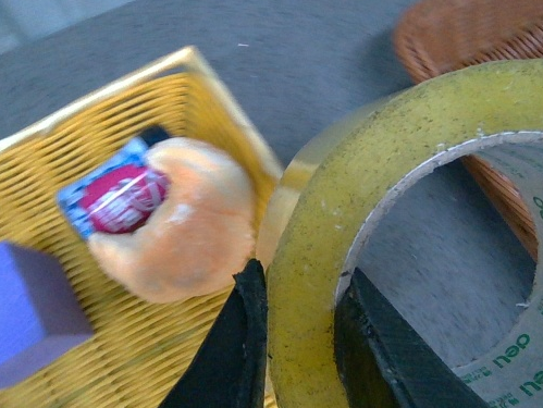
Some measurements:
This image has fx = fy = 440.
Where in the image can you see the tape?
(422,104)

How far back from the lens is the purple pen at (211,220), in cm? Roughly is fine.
no purple pen in this image

